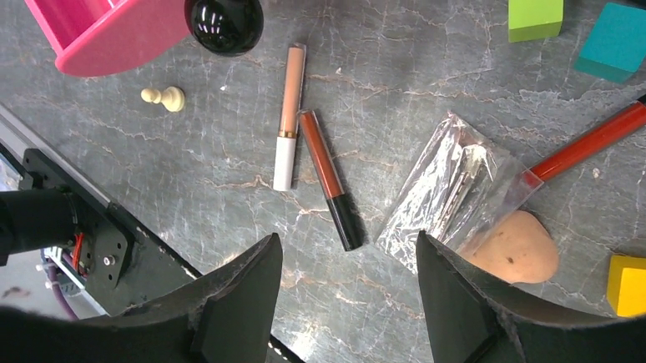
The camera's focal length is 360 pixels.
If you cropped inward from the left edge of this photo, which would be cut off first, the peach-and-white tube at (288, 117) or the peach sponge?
The peach-and-white tube.
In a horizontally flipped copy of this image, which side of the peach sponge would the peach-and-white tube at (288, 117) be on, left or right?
Right.
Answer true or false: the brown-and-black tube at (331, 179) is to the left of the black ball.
False.
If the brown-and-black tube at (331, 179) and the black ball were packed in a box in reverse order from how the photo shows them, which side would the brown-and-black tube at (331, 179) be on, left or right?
Left.
